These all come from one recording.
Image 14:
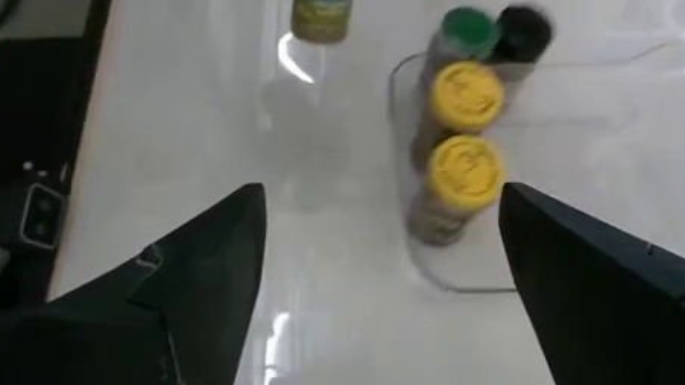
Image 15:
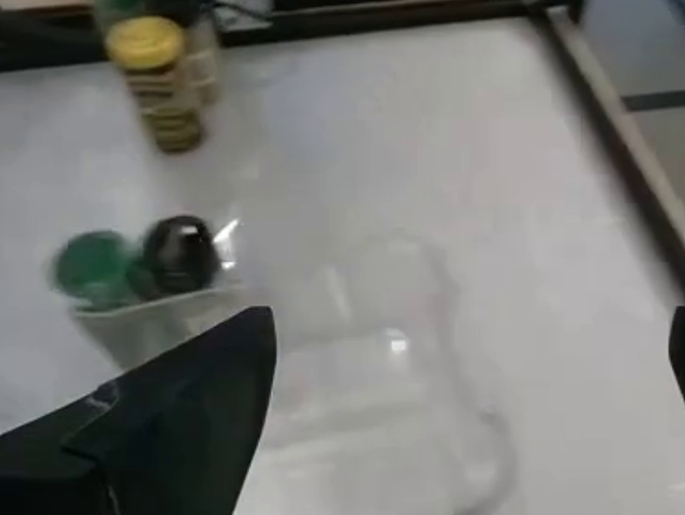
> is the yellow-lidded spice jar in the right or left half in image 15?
Left.
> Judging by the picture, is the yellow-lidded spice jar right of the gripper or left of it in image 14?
Right.
